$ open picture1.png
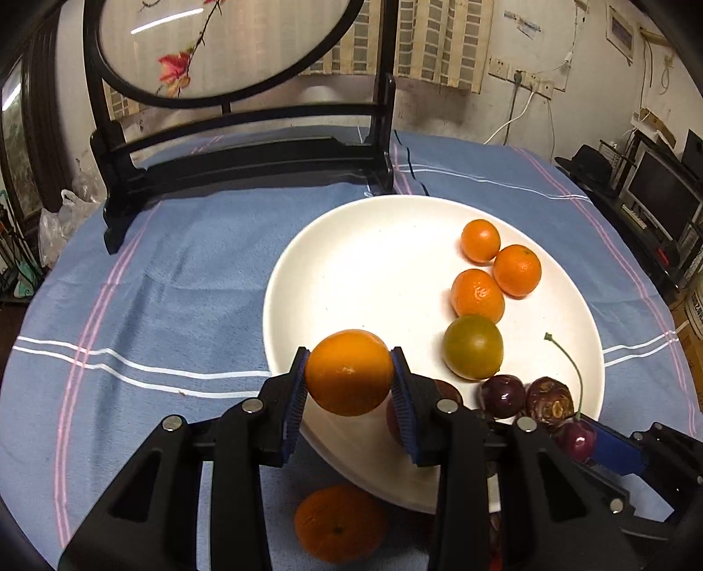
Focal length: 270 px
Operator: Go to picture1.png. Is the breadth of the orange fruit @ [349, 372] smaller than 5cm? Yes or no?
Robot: Yes
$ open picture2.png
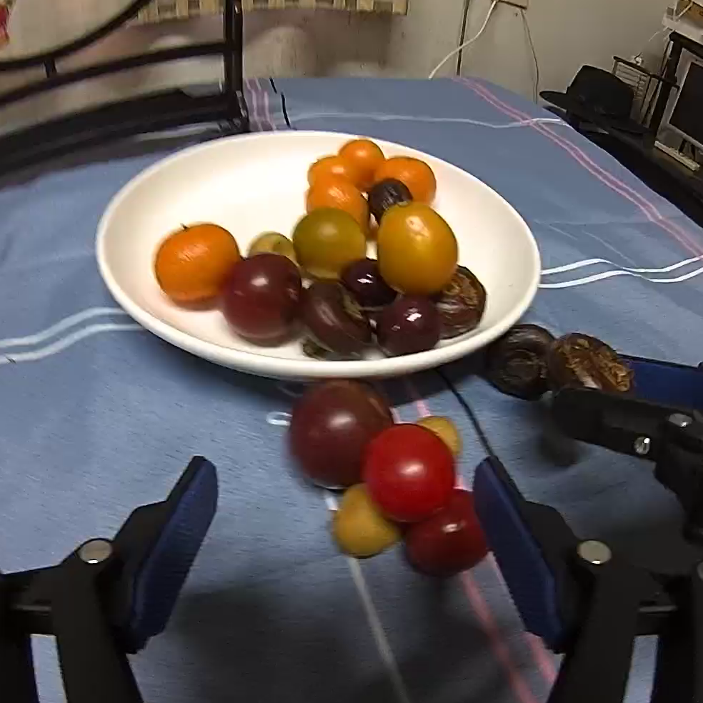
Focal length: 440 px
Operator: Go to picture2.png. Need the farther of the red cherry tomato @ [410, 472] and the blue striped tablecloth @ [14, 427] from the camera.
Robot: The farther one is the blue striped tablecloth.
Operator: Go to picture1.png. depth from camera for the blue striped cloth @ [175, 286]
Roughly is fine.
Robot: About 20cm.
